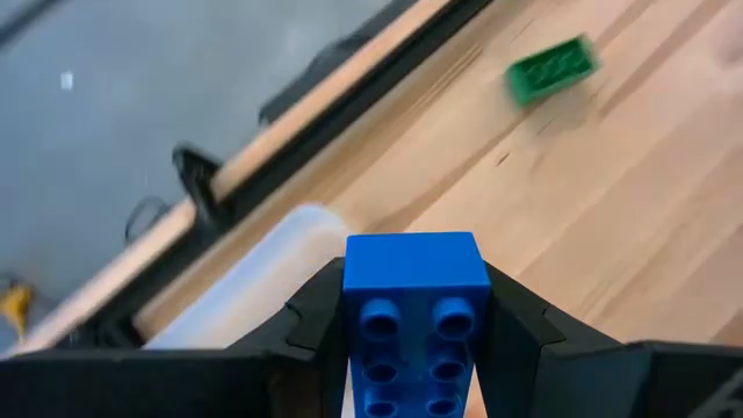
If each half of the frame held a separate inventory, which half's inventory, left or right, would be missing the green block at column 550, row 70? -> left
Approaching the green block at column 550, row 70 to sweep it over to the blue block at column 416, row 282: come at it from the right or left, in camera terms? -> right
If a function returns true when its first argument is nearer the camera, does `check(the green block at column 550, row 70, the blue block at column 416, row 282)` return true? -> no
